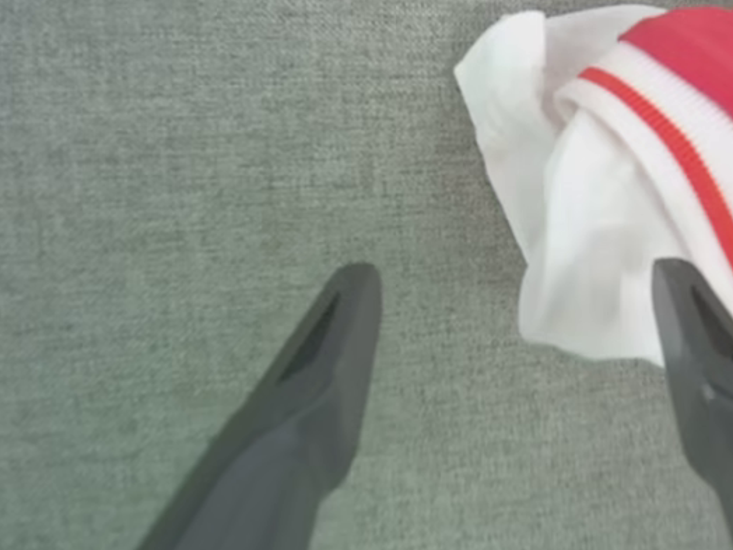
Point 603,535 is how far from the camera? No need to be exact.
150 mm

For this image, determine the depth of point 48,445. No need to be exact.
141 mm

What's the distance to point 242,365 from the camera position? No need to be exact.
141 mm

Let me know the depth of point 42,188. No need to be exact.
137 mm

